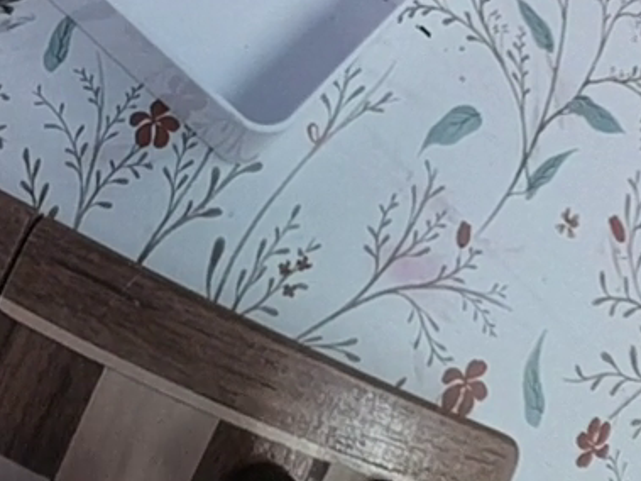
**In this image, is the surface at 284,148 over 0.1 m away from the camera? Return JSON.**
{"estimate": true}

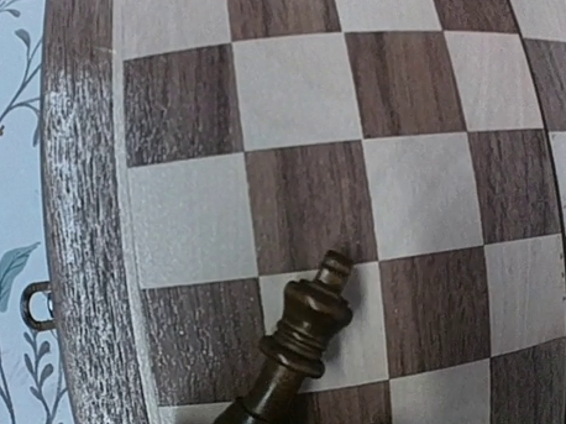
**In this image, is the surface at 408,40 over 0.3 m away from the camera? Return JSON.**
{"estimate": false}

